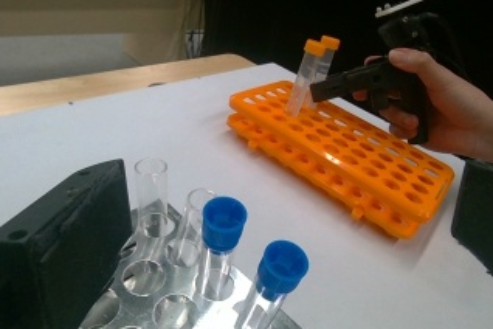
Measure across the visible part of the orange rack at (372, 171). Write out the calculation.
Real size ≈ 23.7 cm
Opposite edges: (230, 101), (436, 210)
Size in the image = √((436 - 230)² + (210 - 101)²) = 233 px
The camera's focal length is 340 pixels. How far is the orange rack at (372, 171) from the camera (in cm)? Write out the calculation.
Distance from the camera = focal length · real size / size in the image = 340 · 23.7 / 233 = 34.6 cm
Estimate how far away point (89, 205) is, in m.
0.071
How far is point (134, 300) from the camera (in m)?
0.145
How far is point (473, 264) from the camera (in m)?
0.323
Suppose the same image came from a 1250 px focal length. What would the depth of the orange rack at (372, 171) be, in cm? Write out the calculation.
Distance from the camera = focal length · real size / size in the image = 1250 · 23.7 / 233 = 127.1 cm
